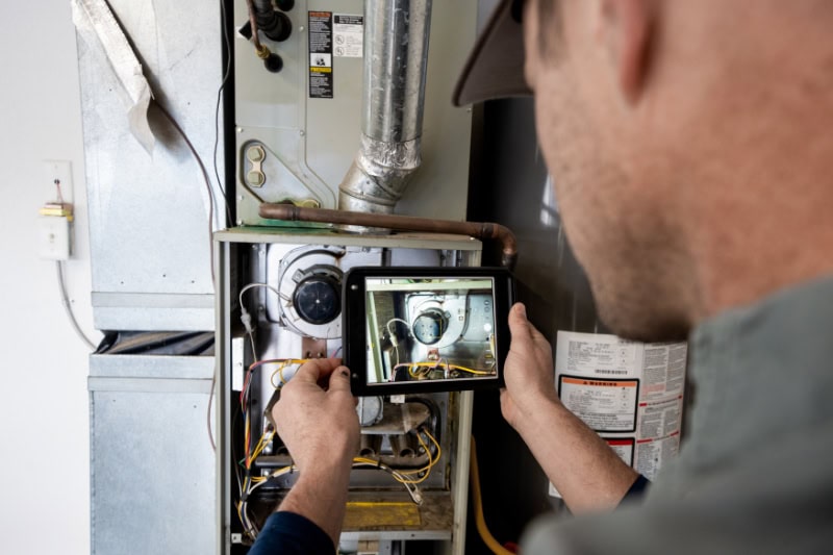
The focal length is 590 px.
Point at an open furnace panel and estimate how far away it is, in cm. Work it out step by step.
Pixel: (308, 329)
Opposite edges: (274, 232), (396, 538)
Span in pixels = sqrt((396 - 274)^2 + (538 - 232)^2) = 329 px
Actual span: about 53.5 cm
Depth = focal length * actual span / span in pixels = 590 * 53.5 / 329 = 95.9 cm
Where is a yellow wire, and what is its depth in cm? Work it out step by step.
Pixel: (480, 508)
Opposite edges: (472, 436), (496, 554)
Span in pixels = sqrt((496 - 472)^2 + (554 - 436)^2) = 120 px
Actual span: about 20.4 cm
Depth = focal length * actual span / span in pixels = 590 * 20.4 / 120 = 100.3 cm
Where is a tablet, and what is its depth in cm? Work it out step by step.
Pixel: (425, 329)
Opposite edges: (344, 335), (506, 321)
Span in pixels = sqrt((506 - 344)^2 + (335 - 321)^2) = 163 px
Actual span: about 22.7 cm
Depth = focal length * actual span / span in pixels = 590 * 22.7 / 163 = 82.2 cm
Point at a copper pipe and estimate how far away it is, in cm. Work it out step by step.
Pixel: (397, 223)
Opposite edges: (261, 206), (515, 242)
Span in pixels = sqrt((515 - 261)^2 + (242 - 206)^2) = 257 px
Actual span: about 38.1 cm
Depth = focal length * actual span / span in pixels = 590 * 38.1 / 257 = 87.5 cm
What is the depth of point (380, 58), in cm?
83.6
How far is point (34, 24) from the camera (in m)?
1.094
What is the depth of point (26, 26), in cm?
109.1
